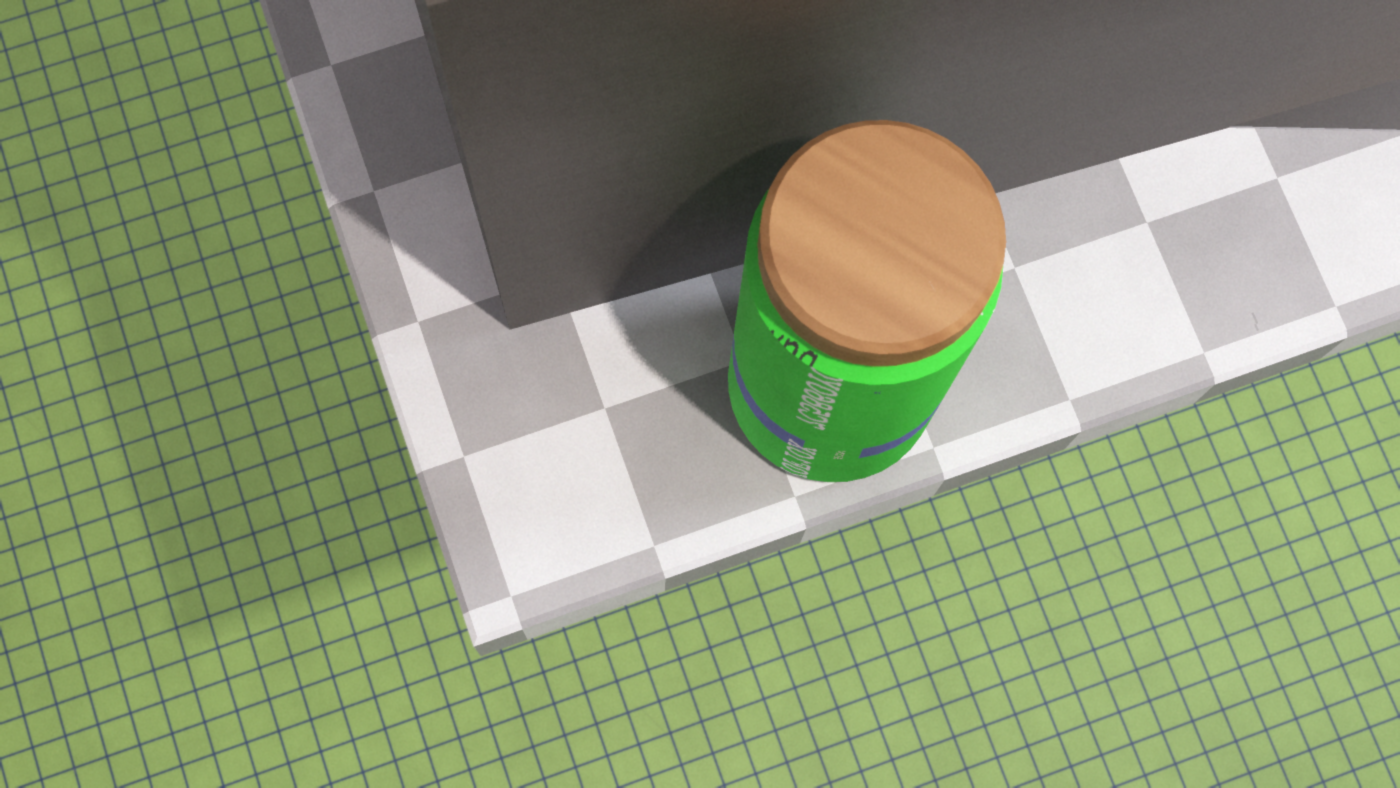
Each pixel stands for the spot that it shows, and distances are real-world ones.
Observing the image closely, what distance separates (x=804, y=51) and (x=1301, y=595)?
3.900 feet

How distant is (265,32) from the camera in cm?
161.8

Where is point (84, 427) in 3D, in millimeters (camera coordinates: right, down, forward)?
(-485, 26, 1531)

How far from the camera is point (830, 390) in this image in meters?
0.470

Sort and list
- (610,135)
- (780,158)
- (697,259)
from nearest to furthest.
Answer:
(610,135)
(780,158)
(697,259)

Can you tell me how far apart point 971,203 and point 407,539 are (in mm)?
1117

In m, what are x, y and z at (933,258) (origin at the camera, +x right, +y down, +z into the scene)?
(0.053, -0.031, 0.444)

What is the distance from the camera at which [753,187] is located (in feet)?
1.721

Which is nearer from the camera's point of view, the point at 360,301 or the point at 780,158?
the point at 780,158

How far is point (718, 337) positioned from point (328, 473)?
0.992 metres

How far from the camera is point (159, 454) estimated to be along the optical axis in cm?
152.7

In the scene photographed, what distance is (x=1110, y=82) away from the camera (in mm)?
529

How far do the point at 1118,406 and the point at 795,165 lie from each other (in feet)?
0.580

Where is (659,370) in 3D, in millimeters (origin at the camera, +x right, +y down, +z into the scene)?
(-12, -7, 580)

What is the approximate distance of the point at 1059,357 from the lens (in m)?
0.584

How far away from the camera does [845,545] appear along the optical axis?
1.522m

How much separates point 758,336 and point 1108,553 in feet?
3.616

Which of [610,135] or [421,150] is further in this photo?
[421,150]

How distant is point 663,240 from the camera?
21.46 inches

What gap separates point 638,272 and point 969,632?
0.993 metres

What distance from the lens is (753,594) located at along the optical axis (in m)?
1.511

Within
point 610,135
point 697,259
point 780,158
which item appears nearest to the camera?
point 610,135
